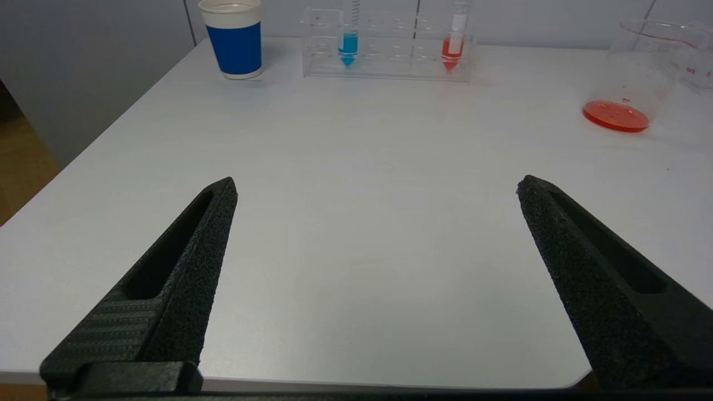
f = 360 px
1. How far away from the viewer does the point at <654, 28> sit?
40.7 cm
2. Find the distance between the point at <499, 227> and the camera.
30.0 cm
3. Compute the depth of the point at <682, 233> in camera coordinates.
30.0 cm
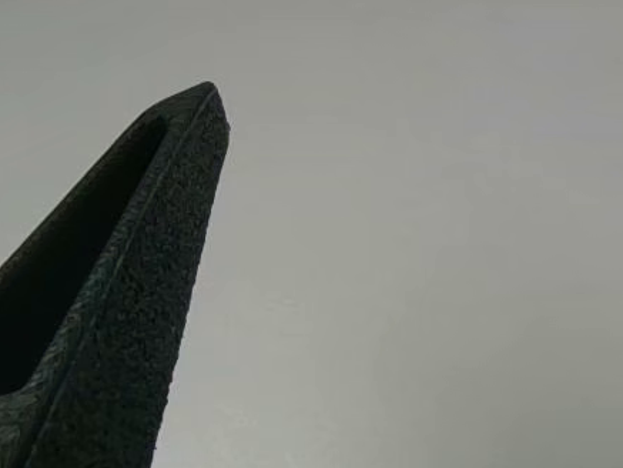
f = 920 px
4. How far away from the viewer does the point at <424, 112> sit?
33.2 cm
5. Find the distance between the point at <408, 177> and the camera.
31.0 cm
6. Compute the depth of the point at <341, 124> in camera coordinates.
33.3 cm
